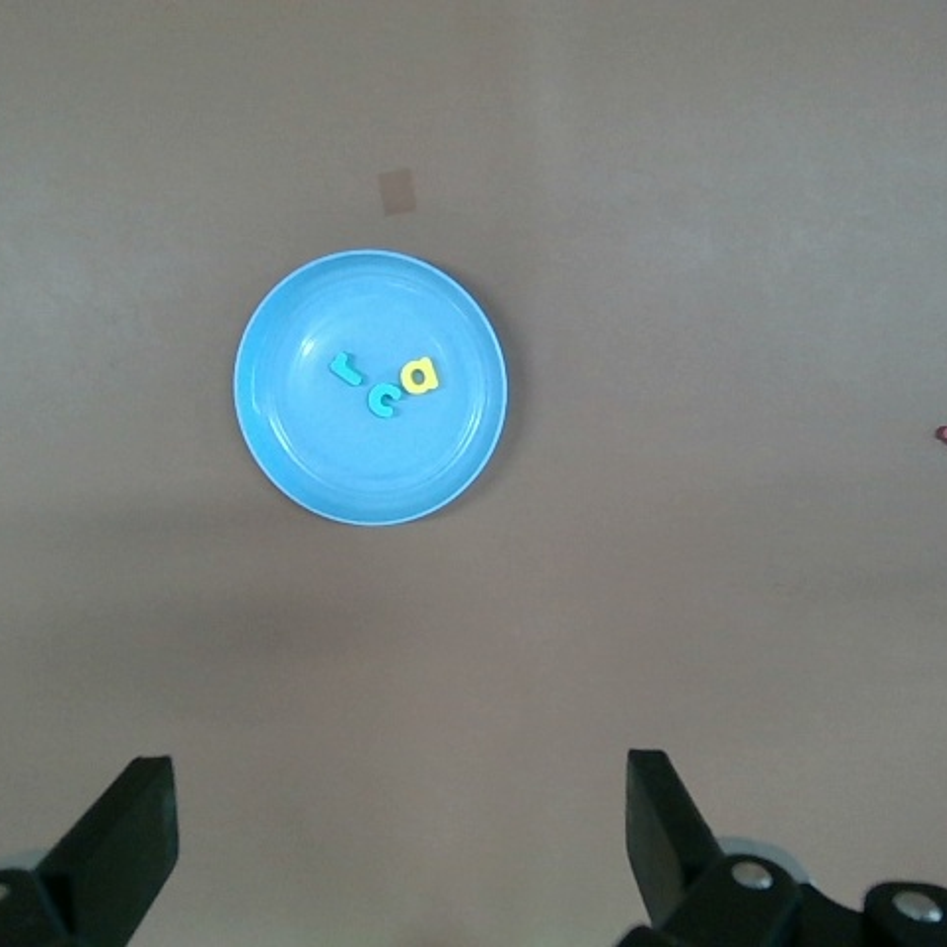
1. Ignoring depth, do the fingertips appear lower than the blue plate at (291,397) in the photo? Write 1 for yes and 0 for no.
1
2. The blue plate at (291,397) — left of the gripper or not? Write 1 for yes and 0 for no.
1
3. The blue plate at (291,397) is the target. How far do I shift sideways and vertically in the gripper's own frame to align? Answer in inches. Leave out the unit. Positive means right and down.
[-4.4, -3.5]
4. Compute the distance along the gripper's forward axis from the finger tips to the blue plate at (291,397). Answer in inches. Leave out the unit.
16.4
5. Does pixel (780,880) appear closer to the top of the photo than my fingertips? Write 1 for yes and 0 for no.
0
